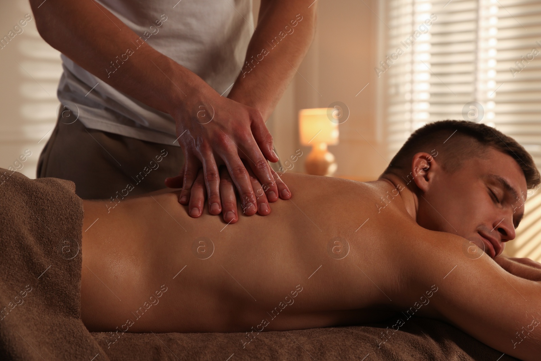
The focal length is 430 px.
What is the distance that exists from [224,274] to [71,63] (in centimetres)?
88

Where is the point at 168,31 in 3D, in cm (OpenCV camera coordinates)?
(-30, -44, 129)

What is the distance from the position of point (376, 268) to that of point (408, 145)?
1.74 feet

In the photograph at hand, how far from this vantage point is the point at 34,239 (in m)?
0.77

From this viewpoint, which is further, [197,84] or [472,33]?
[472,33]

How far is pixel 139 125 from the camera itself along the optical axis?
129 cm

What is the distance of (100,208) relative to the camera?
0.89 meters

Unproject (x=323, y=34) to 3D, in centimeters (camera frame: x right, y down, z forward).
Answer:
(46, -125, 371)

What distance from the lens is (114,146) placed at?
4.18 ft

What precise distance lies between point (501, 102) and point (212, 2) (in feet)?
7.55

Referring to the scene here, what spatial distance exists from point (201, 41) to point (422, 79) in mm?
2391

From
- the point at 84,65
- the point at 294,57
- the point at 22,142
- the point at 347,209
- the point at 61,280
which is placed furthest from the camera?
the point at 22,142

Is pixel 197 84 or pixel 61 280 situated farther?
pixel 197 84

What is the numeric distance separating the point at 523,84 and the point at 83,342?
9.83ft

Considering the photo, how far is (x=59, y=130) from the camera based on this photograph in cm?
131

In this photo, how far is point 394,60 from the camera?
3.38 m

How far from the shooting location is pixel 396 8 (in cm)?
335

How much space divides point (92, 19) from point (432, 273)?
97 cm

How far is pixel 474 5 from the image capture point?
9.73ft

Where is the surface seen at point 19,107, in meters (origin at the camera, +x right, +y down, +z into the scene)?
(-1.52, -0.44, 2.61)

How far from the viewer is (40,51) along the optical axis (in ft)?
8.89

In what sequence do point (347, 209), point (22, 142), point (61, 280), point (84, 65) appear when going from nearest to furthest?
point (61, 280), point (347, 209), point (84, 65), point (22, 142)
